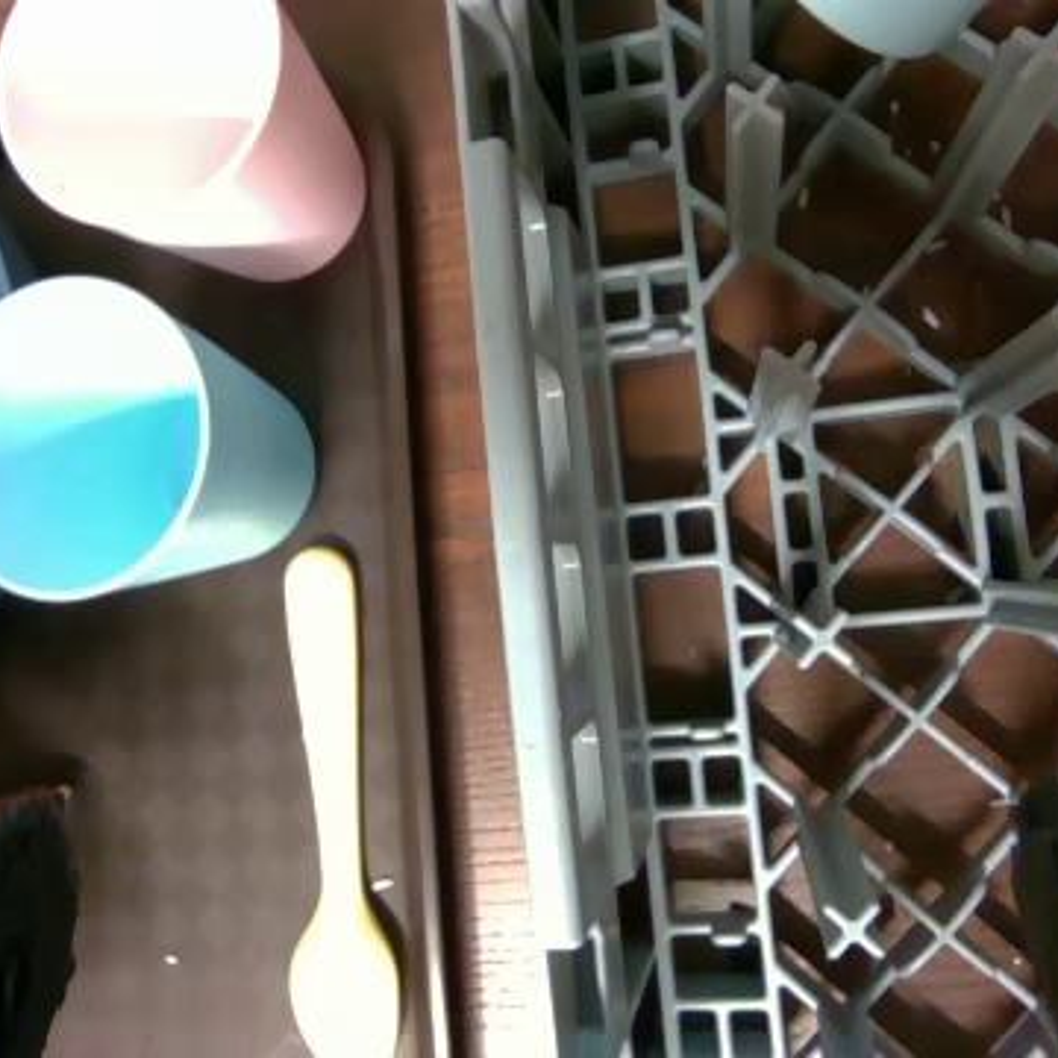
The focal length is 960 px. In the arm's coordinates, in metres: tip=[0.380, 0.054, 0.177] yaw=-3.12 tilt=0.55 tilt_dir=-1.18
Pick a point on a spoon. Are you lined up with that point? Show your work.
Spoon: at (342, 980)
Where the gripper would land: (666, 698)
Offset right in the picture ≈ -0.095 m
Offset up in the picture ≈ -0.085 m
Picture right, in the arm's axes = (cos(yaw), sin(yaw)) = (cos(-3.12), sin(-3.12)) = (-1.000, -0.022)
Picture up, in the arm's axes = (-sin(yaw), cos(yaw)) = (0.022, -1.000)
Move = offset right * picture right + offset up * picture up = -0.095 * (-1.000, -0.022) + (-0.085) * (0.022, -1.000) = (0.093, 0.087) m
Goal = tip + move = (0.380, 0.054) + (0.093, 0.087) = (0.473, 0.141) m
Length of the move = sqrt(0.093^2 + 0.087^2) = 0.127 m
Lined up (within 0.02 m)? 0.127 >= 0.02, so no
